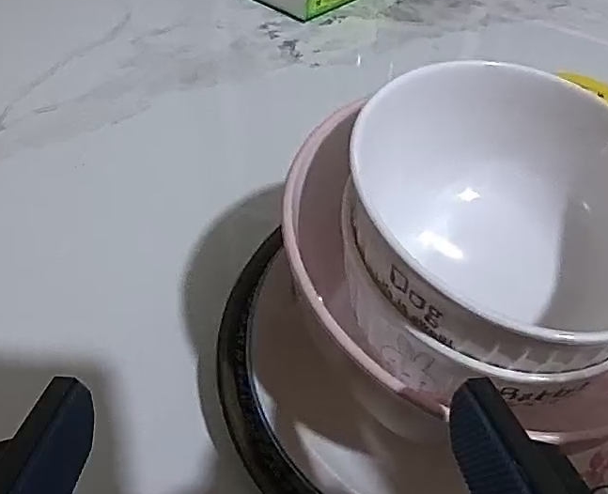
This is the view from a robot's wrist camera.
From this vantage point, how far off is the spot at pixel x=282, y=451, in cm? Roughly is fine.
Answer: I'd estimate 18 centimeters.
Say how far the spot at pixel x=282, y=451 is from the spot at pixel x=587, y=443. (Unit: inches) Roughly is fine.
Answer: Close to 4 inches.
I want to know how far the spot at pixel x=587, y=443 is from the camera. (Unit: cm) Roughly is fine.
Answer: Around 13 centimeters.
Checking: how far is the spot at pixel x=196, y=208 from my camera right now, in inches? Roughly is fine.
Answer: I'd say 12 inches.
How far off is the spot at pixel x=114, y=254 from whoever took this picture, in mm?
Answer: Roughly 287 millimeters from the viewpoint.
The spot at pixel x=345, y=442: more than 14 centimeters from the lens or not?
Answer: yes
